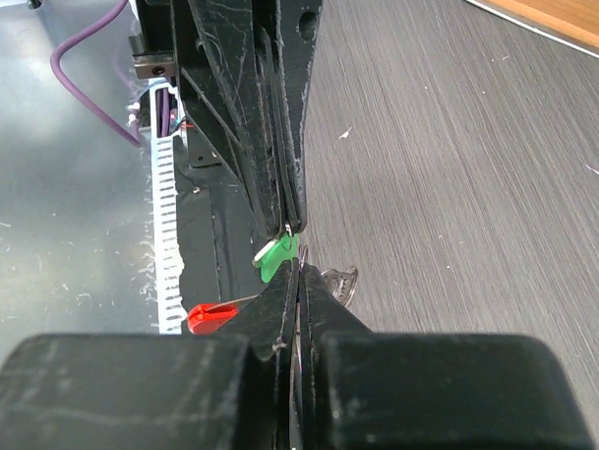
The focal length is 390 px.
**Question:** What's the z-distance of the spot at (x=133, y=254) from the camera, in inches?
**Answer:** Close to 17.0 in.

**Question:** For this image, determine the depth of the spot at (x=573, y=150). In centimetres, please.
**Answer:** I'd estimate 44.5 cm.

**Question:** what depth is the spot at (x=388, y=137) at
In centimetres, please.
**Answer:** It's roughly 46.7 cm from the lens.

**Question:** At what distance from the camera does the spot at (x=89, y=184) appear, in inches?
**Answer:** 18.4 in, roughly.

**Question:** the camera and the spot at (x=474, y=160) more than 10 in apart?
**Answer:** Yes.

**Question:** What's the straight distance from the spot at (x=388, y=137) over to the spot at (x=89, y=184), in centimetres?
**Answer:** Around 36.6 cm, point to point.

